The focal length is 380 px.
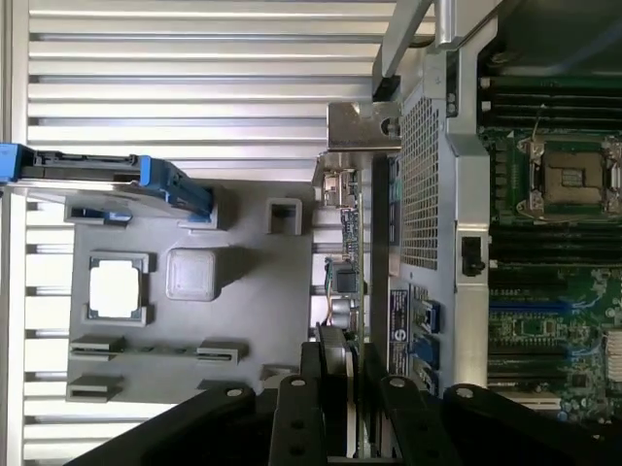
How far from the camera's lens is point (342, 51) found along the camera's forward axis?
0.36m

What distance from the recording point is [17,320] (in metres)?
0.35

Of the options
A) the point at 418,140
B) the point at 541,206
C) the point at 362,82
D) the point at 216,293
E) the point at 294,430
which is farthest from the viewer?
the point at 362,82

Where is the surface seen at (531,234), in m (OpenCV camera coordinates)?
(0.195, -0.003, 0.335)

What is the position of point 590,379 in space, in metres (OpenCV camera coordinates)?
(0.248, 0.126, 0.335)

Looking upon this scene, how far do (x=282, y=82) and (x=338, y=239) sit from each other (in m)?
0.16

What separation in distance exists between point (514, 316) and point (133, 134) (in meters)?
0.39

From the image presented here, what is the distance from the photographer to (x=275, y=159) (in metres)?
0.36

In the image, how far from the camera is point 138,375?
344 mm

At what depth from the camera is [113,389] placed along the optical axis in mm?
335

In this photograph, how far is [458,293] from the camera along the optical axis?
0.19 meters

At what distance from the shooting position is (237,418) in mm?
95

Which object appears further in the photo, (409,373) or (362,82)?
(362,82)

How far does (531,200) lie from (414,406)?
0.30 m

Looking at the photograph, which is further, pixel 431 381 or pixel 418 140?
pixel 418 140

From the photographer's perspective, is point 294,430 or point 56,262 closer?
point 294,430

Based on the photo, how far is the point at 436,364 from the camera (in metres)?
0.21

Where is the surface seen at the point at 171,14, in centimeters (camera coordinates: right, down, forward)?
(-13.3, -21.4, 36.2)

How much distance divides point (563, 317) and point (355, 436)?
298 millimetres

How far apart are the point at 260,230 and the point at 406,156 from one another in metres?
0.14

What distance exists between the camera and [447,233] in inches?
7.73

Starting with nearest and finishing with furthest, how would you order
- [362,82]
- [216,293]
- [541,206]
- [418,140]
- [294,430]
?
[294,430], [216,293], [418,140], [541,206], [362,82]

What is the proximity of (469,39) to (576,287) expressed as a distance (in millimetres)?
252
